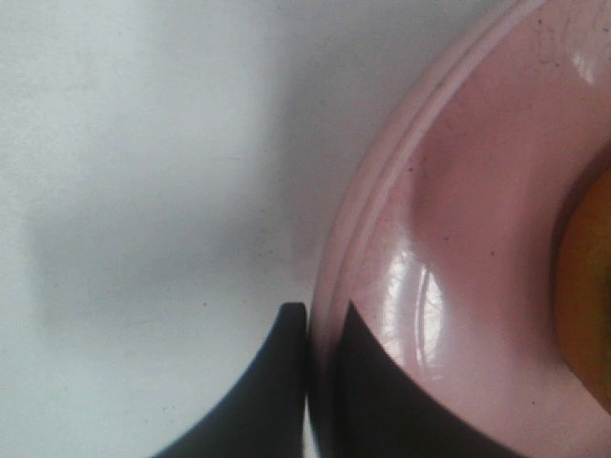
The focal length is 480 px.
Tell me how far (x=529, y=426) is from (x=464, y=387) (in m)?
0.029

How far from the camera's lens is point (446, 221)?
120 mm

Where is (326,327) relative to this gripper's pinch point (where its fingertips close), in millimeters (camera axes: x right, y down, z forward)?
(4, -6, -19)

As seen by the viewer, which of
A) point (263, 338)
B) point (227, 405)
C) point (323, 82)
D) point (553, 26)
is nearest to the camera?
point (227, 405)

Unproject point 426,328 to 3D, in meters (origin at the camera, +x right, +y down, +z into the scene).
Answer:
(0.031, 0.031, 0.125)

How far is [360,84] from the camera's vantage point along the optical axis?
137 millimetres

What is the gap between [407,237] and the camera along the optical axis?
0.117 meters

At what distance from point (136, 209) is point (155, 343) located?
0.143 ft

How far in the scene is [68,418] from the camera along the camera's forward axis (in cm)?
14.6

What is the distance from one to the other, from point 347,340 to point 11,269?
0.304 feet

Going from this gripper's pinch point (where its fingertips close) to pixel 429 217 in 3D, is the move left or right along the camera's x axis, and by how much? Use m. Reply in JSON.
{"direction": "right", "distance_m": 0.030}

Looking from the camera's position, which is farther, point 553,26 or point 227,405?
point 553,26

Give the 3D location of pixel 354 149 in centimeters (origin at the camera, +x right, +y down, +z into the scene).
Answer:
(1.4, -1.9, 14.3)

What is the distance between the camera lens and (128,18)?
11.6cm

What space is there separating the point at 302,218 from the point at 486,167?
0.180 ft

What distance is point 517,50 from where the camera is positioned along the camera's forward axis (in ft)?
0.373

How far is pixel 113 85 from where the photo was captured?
0.120m

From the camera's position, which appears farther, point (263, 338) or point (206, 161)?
point (263, 338)

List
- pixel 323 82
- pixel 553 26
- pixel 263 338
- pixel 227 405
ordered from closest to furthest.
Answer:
pixel 227 405, pixel 553 26, pixel 323 82, pixel 263 338

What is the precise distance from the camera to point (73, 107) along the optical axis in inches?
4.70

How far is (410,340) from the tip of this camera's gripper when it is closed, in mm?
27

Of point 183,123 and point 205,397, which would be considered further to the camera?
point 205,397

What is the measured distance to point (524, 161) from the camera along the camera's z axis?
0.403 feet

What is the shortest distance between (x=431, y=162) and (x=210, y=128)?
2.33 inches

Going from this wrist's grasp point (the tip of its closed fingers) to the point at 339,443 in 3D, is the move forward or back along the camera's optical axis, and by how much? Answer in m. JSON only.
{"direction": "back", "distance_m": 0.043}

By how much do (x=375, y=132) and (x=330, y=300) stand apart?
56 mm

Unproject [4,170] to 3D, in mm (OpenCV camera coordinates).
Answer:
(-75, -10, 120)
